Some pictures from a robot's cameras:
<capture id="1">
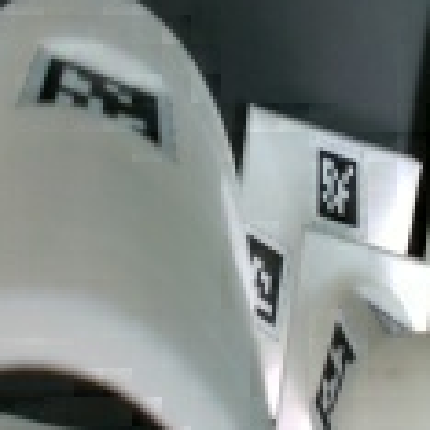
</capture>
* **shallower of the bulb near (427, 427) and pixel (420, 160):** The bulb near (427, 427)
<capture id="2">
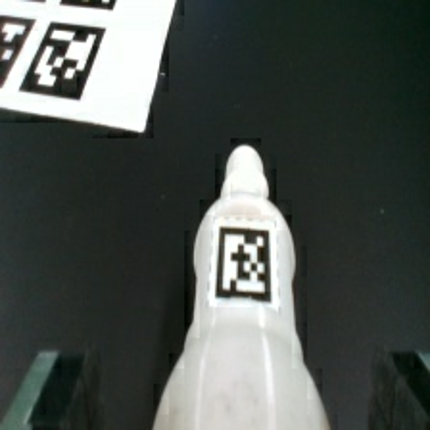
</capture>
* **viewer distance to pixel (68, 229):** 0.174 meters
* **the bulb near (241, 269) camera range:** 0.110 meters
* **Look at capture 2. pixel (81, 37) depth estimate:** 0.237 meters
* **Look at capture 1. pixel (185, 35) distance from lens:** 0.267 meters
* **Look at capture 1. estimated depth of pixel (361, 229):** 0.264 meters
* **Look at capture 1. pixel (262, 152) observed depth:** 0.267 meters
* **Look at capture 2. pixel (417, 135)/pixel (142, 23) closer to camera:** Pixel (417, 135)
